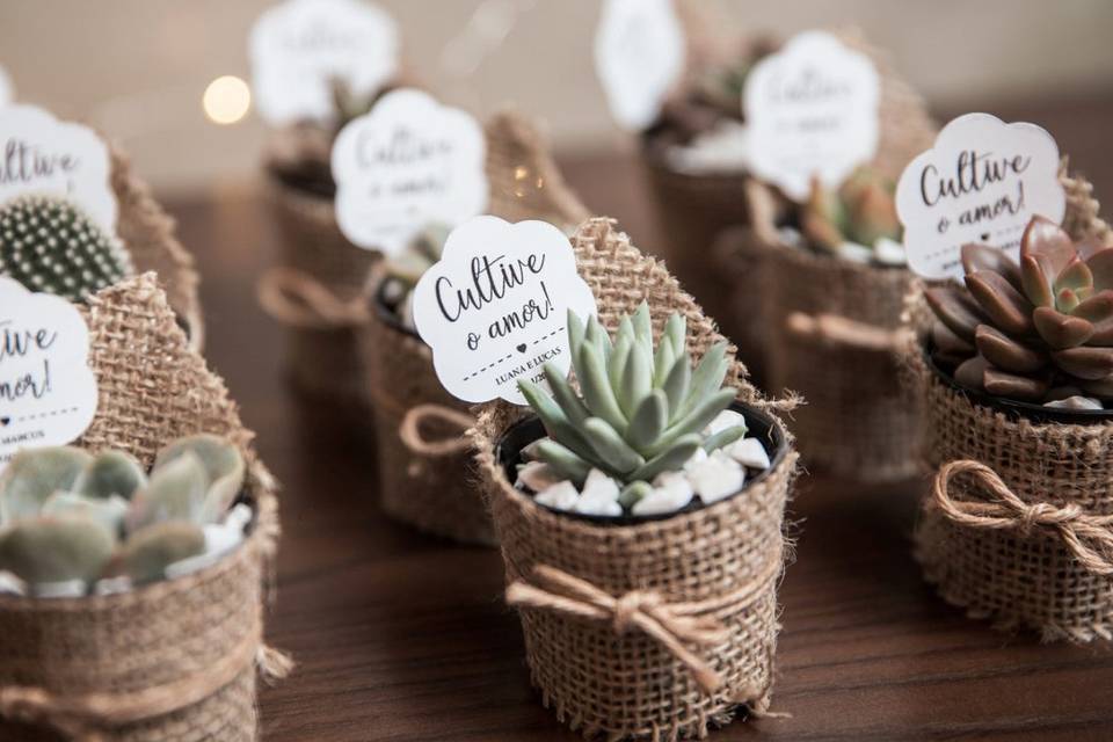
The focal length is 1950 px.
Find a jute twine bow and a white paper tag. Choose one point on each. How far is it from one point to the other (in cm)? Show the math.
Jute twine bow: pixel (644, 613), depth ≈ 37.2 cm
White paper tag: pixel (500, 306), depth ≈ 40.9 cm
Offset in the image plane ≈ 6.6 cm
Depth offset = 40.9 - 37.2 = 3.7 cm
Straight-line distance = sqrt(offset in the image plane^2 + depth offset^2) = sqrt(6.6^2 + 3.7^2) = 7.6 cm
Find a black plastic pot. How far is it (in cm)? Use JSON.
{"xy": [537, 431], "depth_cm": 41.4}
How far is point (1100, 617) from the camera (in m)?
0.414
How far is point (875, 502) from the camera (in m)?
0.475
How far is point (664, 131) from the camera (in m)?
0.597
